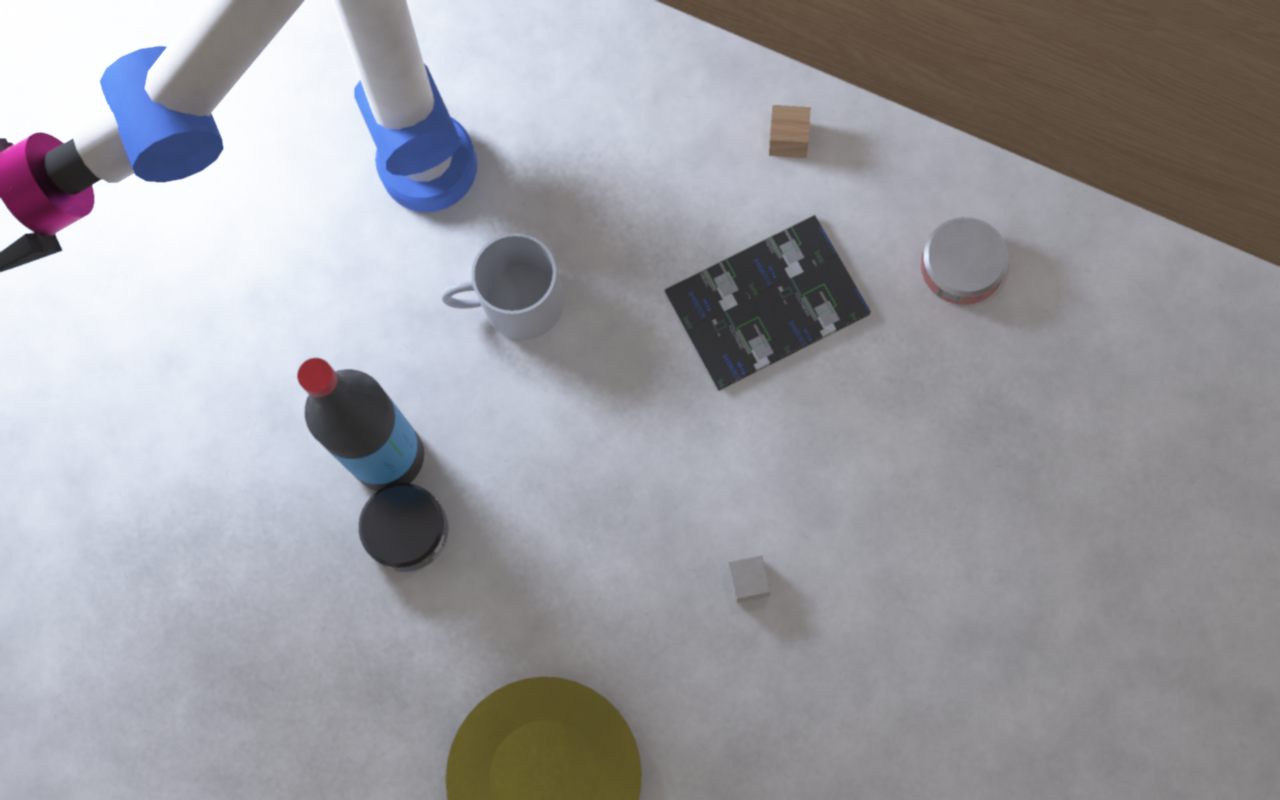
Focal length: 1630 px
Question: Now find how far the book at 767,302 is from the can at 403,527. I need it in metres. A rough figure will do.
Answer: 0.4 m

Question: What distance separates the block at 749,578 from the point at 342,397 in metres? A rough figure will do.
Answer: 0.4 m

Question: distance from the point at 759,568 to the point at 206,639 in metres? A rough figure will do.
Answer: 0.6 m

